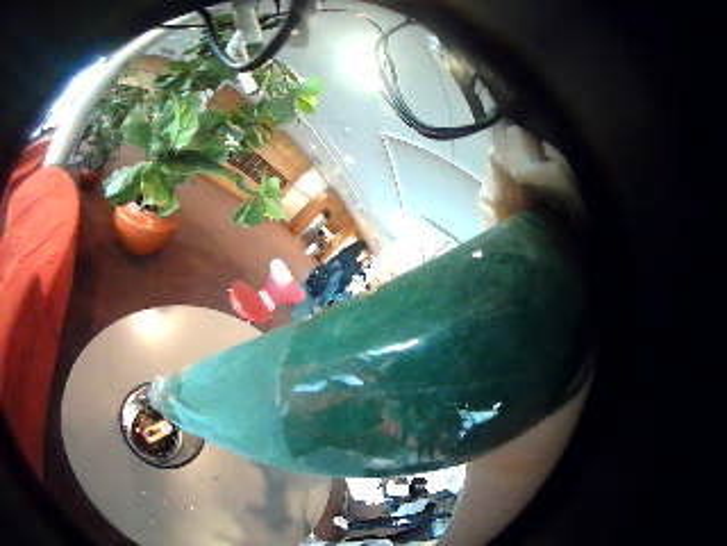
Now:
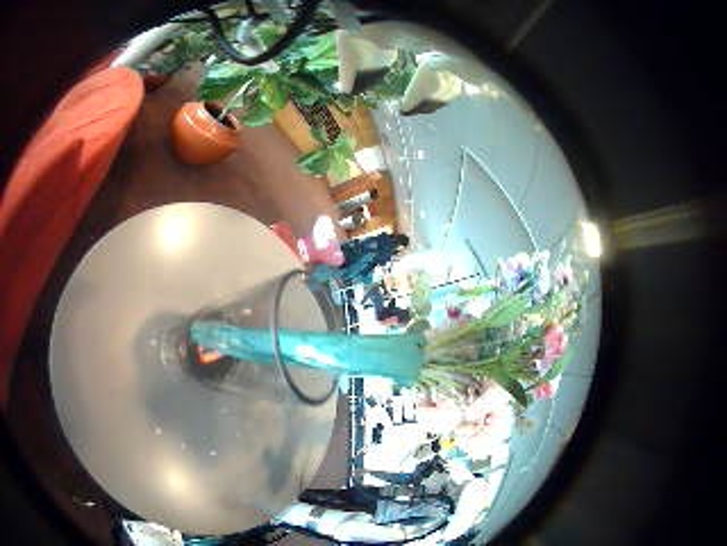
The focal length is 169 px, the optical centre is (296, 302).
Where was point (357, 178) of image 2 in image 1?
[309, 205]
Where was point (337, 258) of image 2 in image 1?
[300, 293]
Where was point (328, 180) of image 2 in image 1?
[277, 220]
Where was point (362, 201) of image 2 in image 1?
[319, 224]
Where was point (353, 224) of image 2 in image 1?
[318, 248]
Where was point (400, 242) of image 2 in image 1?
[360, 249]
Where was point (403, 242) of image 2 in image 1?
[362, 248]
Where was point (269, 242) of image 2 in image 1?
[205, 320]
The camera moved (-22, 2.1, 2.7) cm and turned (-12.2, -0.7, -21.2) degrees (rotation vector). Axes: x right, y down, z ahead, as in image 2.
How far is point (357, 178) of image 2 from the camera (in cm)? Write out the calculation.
In image 1: (309, 205)
Lens distortion: too large to triangulate
Depth ≈ 553.4 cm
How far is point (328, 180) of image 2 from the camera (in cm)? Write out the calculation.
In image 1: (277, 220)
Lens distortion: too large to triangulate
Depth ≈ 600.9 cm
